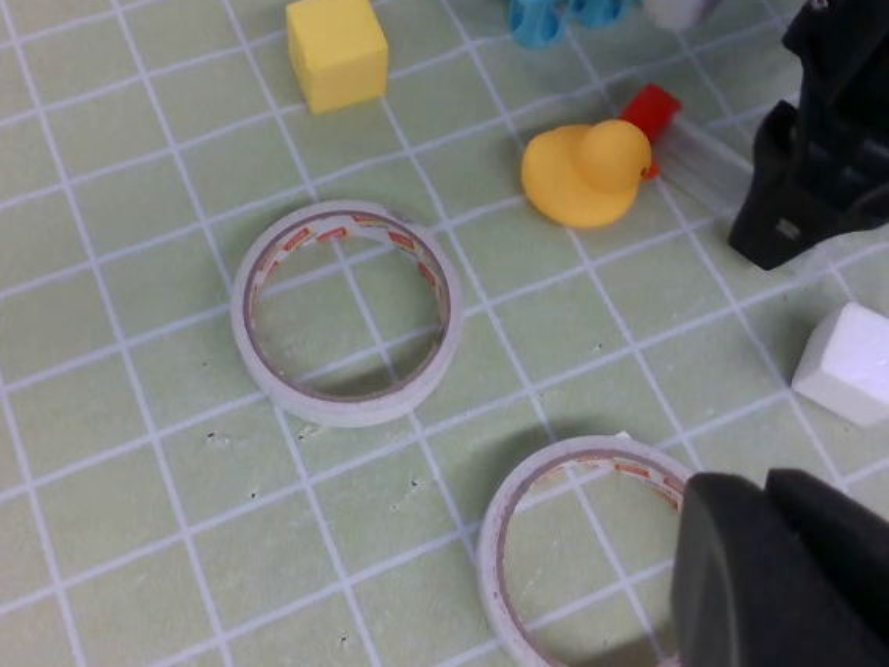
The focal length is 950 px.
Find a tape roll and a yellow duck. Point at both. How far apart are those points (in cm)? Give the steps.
Tape roll: at (337, 219), depth ≈ 41.0 cm
Yellow duck: at (584, 173), depth ≈ 40.6 cm
Offset across the image ≈ 10.7 cm
Depth offset = 41.0 - 40.6 = 0.4 cm
Distance = √(offset across the image² + depth offset²) = √(10.7² + 0.4²) = 10.7 cm
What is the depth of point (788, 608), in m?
0.083
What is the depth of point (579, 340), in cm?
40.6
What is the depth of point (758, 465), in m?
0.387
